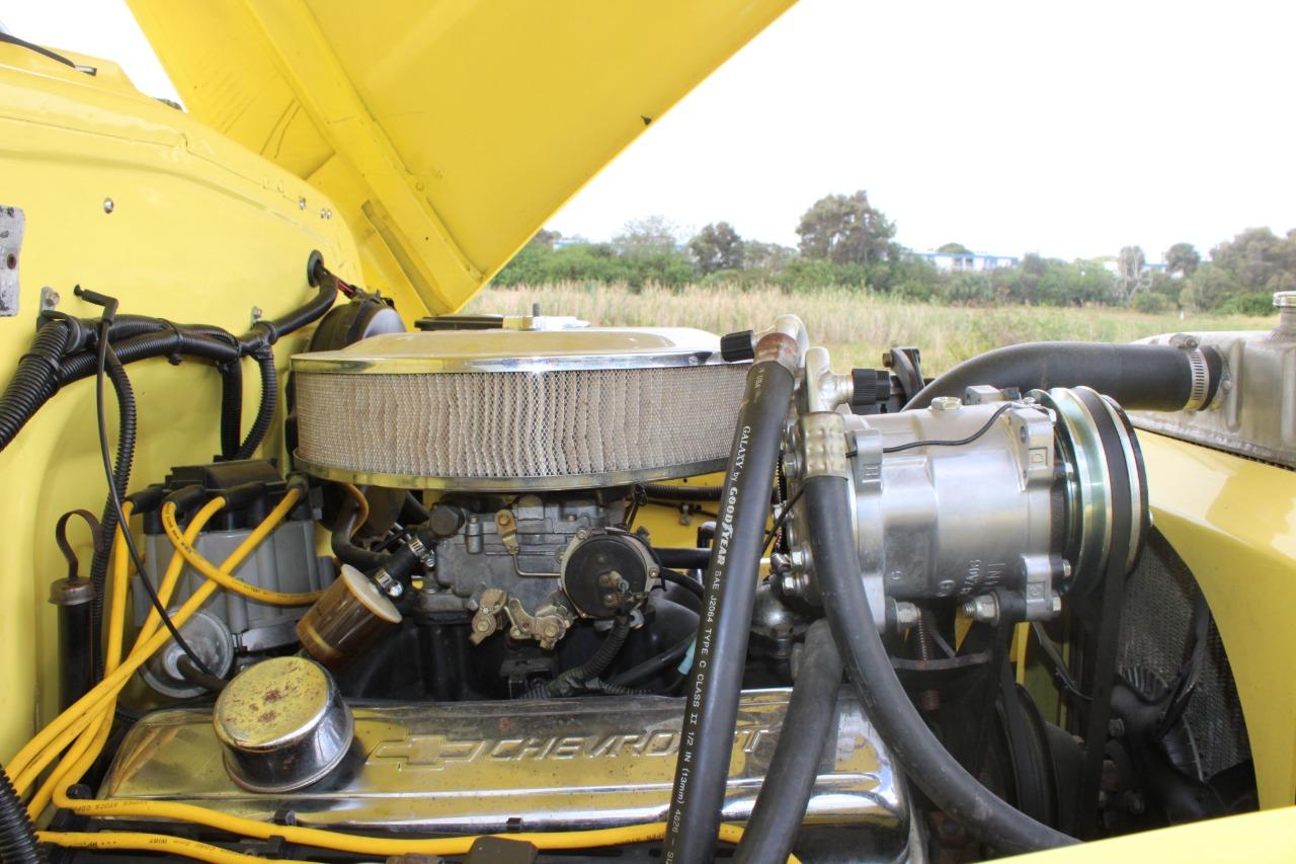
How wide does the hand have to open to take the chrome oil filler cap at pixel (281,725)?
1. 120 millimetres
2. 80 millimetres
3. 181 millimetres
2
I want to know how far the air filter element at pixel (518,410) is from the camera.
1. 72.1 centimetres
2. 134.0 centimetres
1
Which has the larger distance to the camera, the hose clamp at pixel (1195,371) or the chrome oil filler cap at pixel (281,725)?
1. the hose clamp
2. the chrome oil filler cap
1
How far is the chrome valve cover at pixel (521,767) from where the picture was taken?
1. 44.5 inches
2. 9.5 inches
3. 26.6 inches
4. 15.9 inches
3
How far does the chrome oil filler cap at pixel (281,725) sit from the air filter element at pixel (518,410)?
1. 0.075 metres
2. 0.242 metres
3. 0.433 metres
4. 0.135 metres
2
